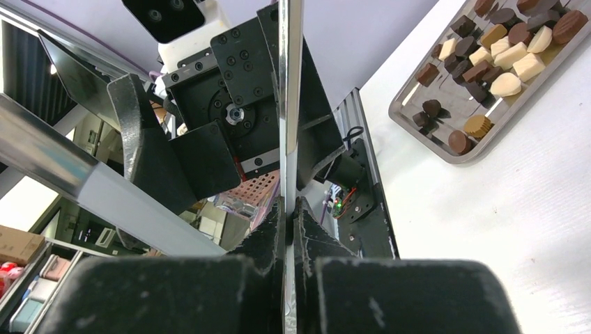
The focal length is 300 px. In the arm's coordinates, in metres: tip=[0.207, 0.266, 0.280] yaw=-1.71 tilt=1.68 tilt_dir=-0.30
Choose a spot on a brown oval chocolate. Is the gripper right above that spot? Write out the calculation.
Brown oval chocolate: at (520, 35)
Where the gripper would land: (569, 332)
Error right in the picture ≈ 0.162 m, after correcting for the viewing angle (in raw pixels, the point is left of the landing spot)
Error up in the picture ≈ 0.308 m
Picture right, in the arm's axes = (cos(yaw), sin(yaw)) = (cos(-1.71), sin(-1.71)) = (-0.139, -0.990)
Picture up, in the arm's axes = (-sin(yaw), cos(yaw)) = (0.990, -0.139)
Move = error right · picture right + error up · picture up = 0.162 · (-0.139, -0.990) + 0.308 · (0.990, -0.139) = (0.282, -0.203) m
Goal = tip + move = (0.207, 0.266) + (0.282, -0.203) = (0.489, 0.063) m
Length of the move = √(0.282² + (-0.203)²) = 0.347 m
Lined up (within 0.02 m)? 0.347 ≥ 0.02, so no
